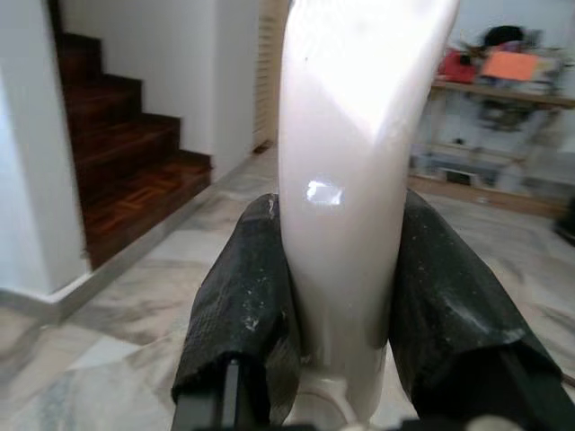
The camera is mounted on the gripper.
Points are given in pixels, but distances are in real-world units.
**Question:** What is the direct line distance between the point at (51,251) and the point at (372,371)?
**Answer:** 113.1 centimetres

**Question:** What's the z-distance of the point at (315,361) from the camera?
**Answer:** 6.8 centimetres

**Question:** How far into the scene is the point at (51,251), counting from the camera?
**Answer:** 98.7 centimetres

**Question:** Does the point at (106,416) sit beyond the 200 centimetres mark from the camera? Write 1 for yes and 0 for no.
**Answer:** 0

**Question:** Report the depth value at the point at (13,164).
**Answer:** 86.9 centimetres

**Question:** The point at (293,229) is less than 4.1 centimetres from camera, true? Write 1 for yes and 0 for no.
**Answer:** 0

